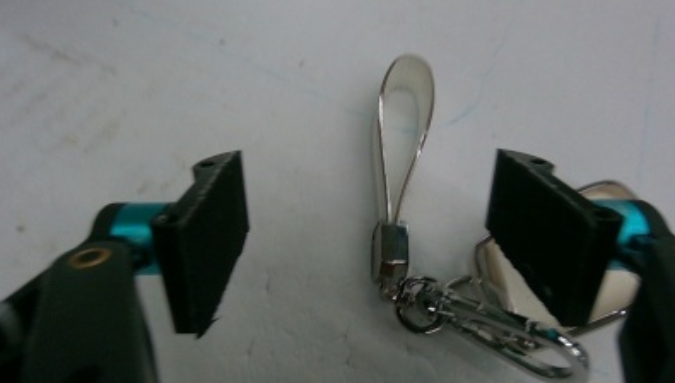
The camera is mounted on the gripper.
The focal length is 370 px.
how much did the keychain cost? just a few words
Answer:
can't tell from the photo
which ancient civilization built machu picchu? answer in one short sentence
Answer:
machu picchu was built by the inca.
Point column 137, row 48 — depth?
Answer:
Its depth is about 16.1 centimetres.
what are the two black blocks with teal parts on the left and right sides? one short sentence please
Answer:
they look like the fingers of the gripper.
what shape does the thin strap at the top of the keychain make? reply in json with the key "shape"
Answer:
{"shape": "teardrop loop"}
